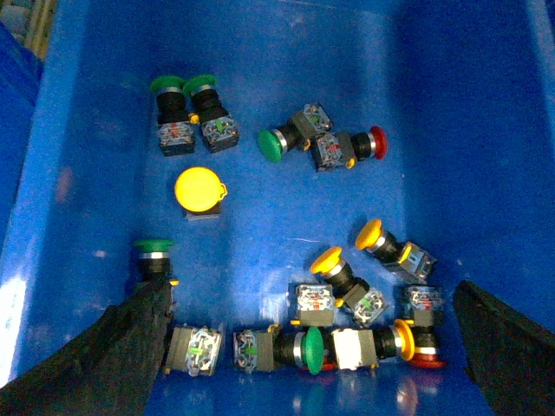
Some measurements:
[request] If the yellow cap seen at (198,187) and the red cap seen at (377,141) got mixed up and traded places, where would the yellow cap seen at (198,187) sit relative to the red cap seen at (377,141) afterward, right or left?
[reply] right
[request] Scanning the image right to left, which of the red cap seen at (377,141) or the yellow cap seen at (198,187) would the arm reach last?
[reply] the yellow cap
